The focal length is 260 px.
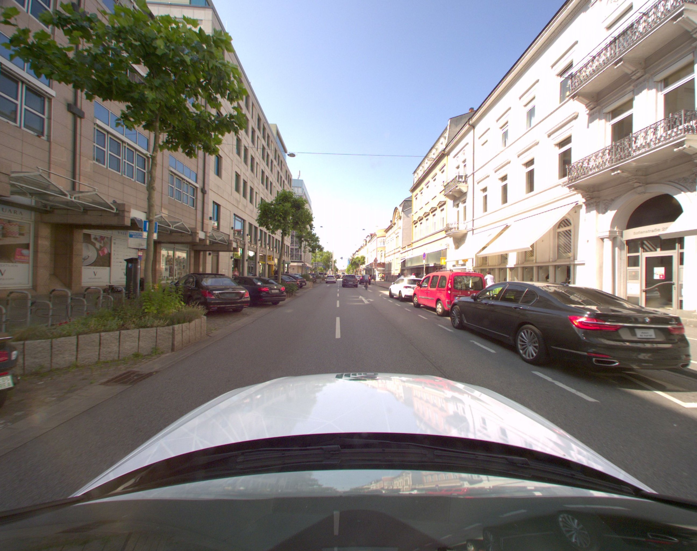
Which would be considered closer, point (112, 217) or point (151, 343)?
point (151, 343)

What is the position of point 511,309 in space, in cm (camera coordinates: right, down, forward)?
(316, 70, 523)

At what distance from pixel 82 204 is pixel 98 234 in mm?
5276

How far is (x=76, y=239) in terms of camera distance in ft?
39.9

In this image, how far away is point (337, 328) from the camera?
24.5 ft

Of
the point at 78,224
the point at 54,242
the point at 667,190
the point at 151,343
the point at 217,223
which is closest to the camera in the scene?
the point at 151,343

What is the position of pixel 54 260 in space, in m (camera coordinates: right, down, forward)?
(-13.67, -0.60, 11.92)

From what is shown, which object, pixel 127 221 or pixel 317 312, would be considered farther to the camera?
pixel 127 221

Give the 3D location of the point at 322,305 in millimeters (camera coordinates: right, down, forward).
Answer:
(-1538, 1549, 12880)

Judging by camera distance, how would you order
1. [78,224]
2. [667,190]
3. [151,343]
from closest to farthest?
[151,343]
[667,190]
[78,224]

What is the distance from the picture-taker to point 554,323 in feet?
14.0

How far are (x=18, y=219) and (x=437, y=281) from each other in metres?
16.6

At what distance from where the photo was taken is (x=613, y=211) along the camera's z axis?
35.1 ft

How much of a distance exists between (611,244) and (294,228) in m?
17.6

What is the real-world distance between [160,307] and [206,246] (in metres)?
18.1

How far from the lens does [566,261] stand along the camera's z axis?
41.9ft

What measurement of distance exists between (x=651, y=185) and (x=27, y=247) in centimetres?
2389

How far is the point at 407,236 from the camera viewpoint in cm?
4780

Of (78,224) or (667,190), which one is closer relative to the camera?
(667,190)

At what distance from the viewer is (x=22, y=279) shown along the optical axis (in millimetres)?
10301

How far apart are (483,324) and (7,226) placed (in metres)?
16.8

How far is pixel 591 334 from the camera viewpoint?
3.82 meters

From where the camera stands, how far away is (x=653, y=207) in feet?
32.4
